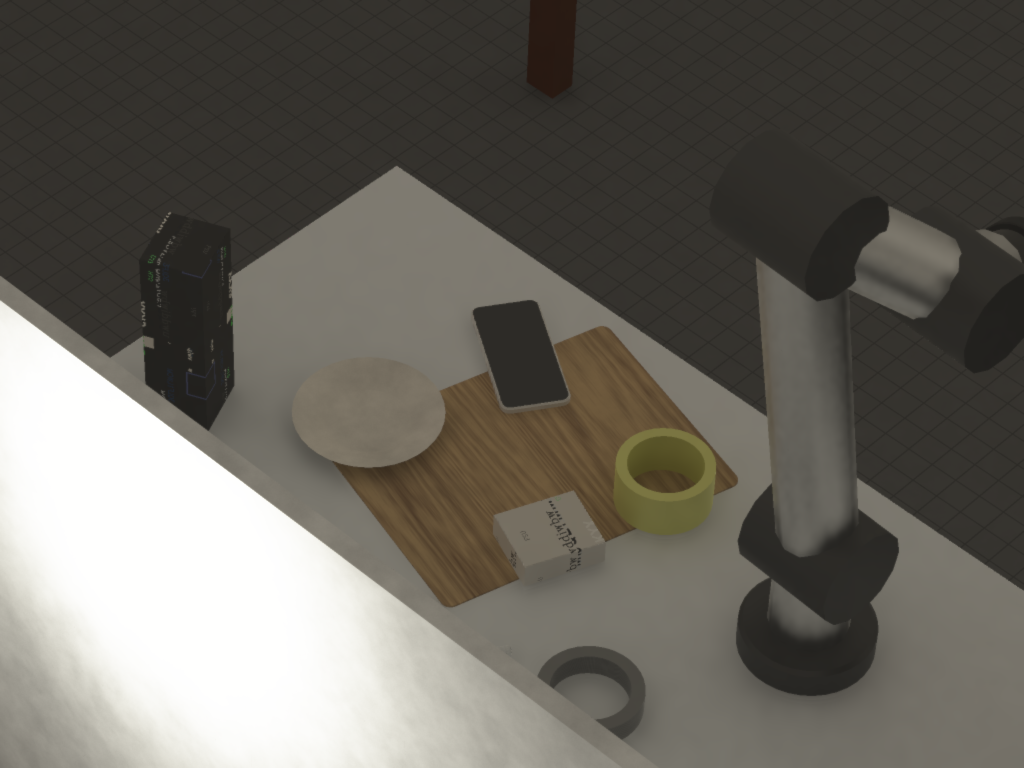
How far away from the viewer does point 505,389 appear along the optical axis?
3871 mm

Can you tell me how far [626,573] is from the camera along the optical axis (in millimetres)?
3718

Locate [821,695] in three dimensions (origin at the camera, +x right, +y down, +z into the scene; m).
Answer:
(0.289, 0.291, 3.619)

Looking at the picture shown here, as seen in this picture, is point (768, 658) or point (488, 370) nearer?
point (768, 658)

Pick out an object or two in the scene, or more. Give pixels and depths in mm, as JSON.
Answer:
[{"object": "box", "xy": [549, 538], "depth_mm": 3705}, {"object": "phone", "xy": [520, 356], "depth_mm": 3905}]

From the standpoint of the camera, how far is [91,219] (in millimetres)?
5085

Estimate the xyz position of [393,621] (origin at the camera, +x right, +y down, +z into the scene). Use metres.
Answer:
(-0.095, 0.190, 3.110)

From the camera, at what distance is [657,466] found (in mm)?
3808

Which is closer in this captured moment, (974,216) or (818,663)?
(818,663)

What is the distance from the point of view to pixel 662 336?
4966 millimetres

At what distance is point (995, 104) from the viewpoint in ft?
17.40

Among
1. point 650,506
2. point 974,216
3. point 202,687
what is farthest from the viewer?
point 974,216

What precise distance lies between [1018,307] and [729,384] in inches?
65.20

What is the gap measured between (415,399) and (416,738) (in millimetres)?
726

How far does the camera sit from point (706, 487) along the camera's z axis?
3.73 m

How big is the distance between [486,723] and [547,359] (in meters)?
0.87

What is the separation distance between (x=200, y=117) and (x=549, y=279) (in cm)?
134.0

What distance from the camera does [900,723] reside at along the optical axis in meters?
3.60
